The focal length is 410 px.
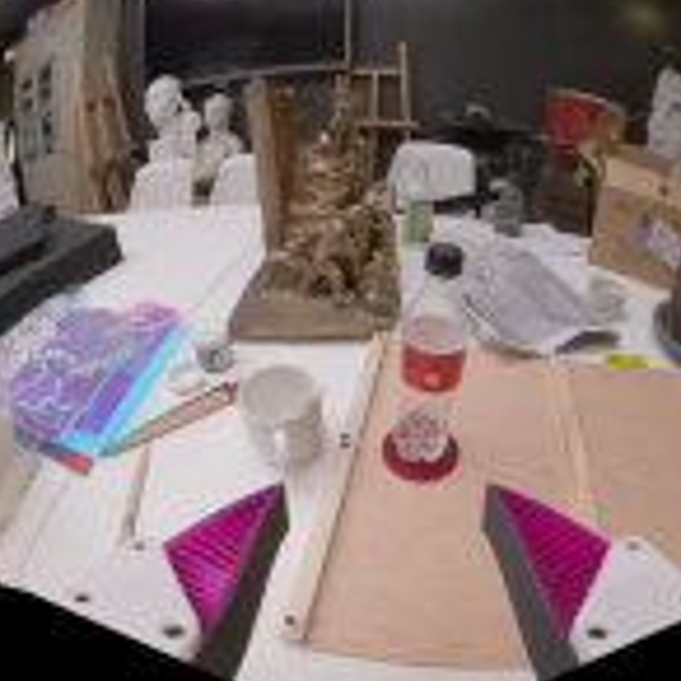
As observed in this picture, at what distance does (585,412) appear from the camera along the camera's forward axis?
47.4 centimetres

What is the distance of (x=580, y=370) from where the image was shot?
1.781 ft

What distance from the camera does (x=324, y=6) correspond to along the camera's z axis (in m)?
1.762

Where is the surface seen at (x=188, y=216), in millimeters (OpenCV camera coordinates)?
(-492, -388, 1197)

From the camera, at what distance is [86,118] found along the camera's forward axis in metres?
1.951

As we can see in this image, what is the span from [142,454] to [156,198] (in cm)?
169.2

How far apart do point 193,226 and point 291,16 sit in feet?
5.650

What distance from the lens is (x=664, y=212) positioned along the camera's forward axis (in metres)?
0.660

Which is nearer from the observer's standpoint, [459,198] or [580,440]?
[580,440]

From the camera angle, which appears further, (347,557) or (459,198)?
(459,198)

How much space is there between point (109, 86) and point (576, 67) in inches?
120.62

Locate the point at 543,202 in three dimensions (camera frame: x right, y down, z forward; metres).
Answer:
(1.171, -0.817, 2.083)

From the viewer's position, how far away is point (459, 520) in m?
0.373

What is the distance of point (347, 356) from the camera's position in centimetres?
60.0

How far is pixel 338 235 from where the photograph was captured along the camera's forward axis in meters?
0.604

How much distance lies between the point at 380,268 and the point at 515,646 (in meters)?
0.629

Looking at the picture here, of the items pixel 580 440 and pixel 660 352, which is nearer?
pixel 580 440

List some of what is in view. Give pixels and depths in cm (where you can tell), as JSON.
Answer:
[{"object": "grey metal mug", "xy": [286, 412]}, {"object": "little red coaster", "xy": [422, 473], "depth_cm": 42.0}, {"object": "wooden model", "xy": [333, 240], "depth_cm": 60.8}, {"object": "colourful booklet", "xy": [86, 375], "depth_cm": 52.9}]
